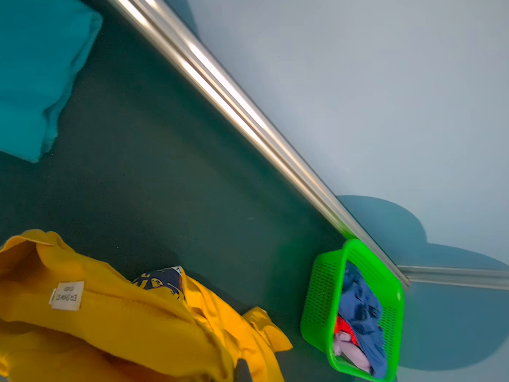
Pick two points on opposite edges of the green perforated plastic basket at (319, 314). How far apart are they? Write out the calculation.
Real size ≈ 25.4 cm
Opposite edges: (343, 372), (369, 250)
Size in pixels = √((369 − 343)² + (372 − 250)²) = 125 px
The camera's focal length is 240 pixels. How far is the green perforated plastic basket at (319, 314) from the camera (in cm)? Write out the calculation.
Distance from the camera = focal length × real size ÷ size in pixels = 240 × 25.4 ÷ 125 = 48.8 cm
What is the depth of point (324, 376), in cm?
61.7
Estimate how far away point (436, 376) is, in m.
0.617
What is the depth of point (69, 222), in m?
0.294
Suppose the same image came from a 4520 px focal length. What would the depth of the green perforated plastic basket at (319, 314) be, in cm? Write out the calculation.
Distance from the camera = focal length × real size ÷ size in pixels = 4520 × 25.4 ÷ 125 = 918.5 cm
